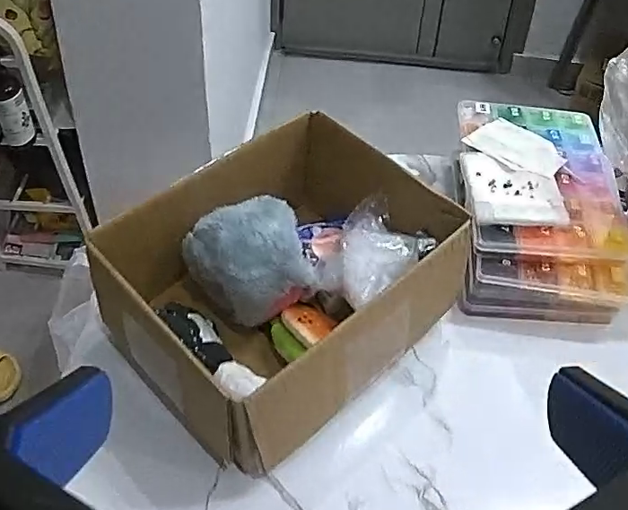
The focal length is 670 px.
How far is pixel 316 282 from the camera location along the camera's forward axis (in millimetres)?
434

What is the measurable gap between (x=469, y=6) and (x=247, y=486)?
178.5 centimetres

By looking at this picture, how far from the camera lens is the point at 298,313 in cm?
43.7

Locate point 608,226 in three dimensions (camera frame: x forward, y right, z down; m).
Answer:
(0.483, 0.228, -0.020)

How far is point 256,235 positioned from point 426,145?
1.42m

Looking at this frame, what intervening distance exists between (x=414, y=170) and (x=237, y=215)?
0.24 meters

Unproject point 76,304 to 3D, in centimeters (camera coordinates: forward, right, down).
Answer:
(100.7, -37.4, 8.1)

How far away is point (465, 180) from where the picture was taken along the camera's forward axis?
50.7cm

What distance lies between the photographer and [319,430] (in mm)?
410

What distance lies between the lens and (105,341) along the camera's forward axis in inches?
18.44

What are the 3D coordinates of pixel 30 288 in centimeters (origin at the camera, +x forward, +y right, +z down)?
(135.3, -61.3, 7.7)

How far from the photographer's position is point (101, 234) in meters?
0.40

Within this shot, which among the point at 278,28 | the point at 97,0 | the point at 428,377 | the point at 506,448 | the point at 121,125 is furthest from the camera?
the point at 278,28

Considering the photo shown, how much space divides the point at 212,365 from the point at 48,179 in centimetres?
98.2

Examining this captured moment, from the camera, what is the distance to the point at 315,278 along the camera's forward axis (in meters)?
0.43

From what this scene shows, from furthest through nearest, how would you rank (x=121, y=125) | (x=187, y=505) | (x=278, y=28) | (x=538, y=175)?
(x=278, y=28) → (x=121, y=125) → (x=538, y=175) → (x=187, y=505)

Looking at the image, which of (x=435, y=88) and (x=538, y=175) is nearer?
(x=538, y=175)

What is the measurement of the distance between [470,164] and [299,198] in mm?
141

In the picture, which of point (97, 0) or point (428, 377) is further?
point (97, 0)

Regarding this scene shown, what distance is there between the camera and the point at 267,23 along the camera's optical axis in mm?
1846

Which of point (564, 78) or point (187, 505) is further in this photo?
point (564, 78)

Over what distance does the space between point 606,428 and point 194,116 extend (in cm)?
105.2

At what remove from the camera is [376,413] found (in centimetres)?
43.9
